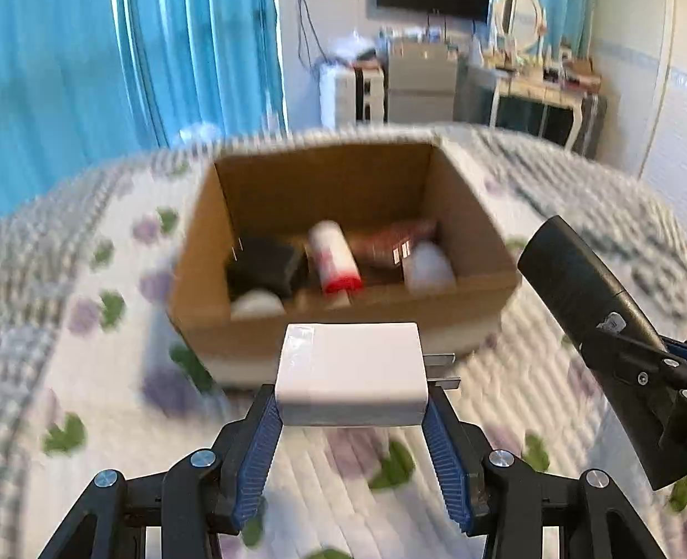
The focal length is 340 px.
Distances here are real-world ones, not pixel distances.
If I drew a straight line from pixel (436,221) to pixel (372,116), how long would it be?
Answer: 1.561 metres
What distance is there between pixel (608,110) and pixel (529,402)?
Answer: 2.550 metres
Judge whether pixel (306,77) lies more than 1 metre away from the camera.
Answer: yes
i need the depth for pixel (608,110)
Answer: 1.619 metres
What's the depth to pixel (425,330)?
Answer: 0.197 metres
